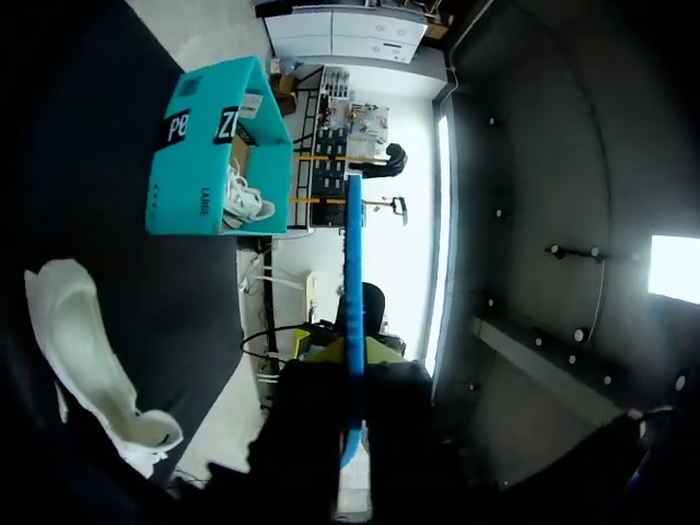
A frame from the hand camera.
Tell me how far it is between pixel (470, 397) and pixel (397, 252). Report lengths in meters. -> 2.95 m
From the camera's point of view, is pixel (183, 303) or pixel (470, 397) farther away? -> pixel (470, 397)
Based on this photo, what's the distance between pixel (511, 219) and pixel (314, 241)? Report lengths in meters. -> 2.81 m
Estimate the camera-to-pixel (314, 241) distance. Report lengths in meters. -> 3.13 m
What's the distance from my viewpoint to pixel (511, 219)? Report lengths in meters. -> 2.68 m
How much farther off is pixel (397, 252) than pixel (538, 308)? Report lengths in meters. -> 1.18 m
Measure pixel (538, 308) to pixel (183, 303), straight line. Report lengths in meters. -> 3.17 m
